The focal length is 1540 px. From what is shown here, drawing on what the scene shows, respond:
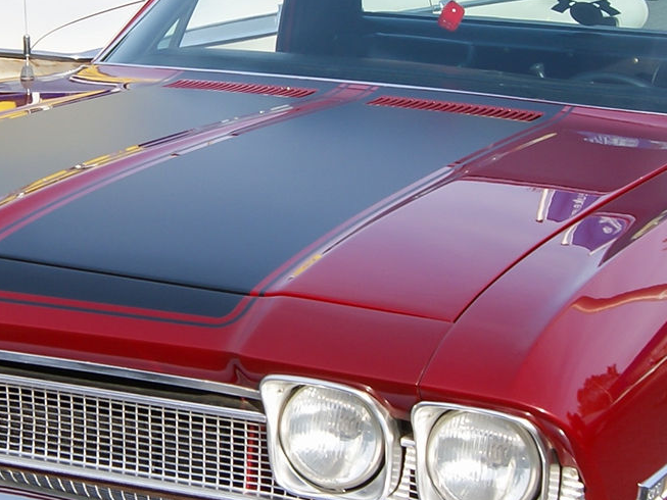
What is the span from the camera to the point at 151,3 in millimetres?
4420

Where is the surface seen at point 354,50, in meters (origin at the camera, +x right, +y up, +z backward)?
(0.05, 0.52, -4.01)

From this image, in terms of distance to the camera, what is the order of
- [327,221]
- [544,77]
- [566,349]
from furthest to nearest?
1. [544,77]
2. [327,221]
3. [566,349]

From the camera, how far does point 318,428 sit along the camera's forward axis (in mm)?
2396

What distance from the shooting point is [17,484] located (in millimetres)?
2596

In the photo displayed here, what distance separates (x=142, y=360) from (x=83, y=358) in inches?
4.2

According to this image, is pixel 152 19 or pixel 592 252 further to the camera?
pixel 152 19

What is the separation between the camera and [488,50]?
3.90 m

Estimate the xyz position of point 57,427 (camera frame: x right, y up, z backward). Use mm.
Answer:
(-465, -299, -2569)

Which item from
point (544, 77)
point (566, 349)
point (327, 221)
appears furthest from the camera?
point (544, 77)

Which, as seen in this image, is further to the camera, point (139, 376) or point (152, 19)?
point (152, 19)

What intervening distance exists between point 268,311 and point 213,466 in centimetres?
28

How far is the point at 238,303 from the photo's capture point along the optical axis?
8.08ft

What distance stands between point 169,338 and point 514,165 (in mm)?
1006

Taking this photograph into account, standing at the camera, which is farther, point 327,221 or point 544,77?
point 544,77

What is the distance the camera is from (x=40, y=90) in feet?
12.9

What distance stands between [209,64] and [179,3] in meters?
0.34

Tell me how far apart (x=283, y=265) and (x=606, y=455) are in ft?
2.03

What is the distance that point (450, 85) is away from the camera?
3830 millimetres

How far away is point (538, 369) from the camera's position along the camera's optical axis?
2.28 meters

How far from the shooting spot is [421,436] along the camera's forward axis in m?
2.33

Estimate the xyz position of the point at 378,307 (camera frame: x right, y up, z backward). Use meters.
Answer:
(0.07, -0.09, -2.42)

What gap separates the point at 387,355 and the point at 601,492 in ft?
1.26
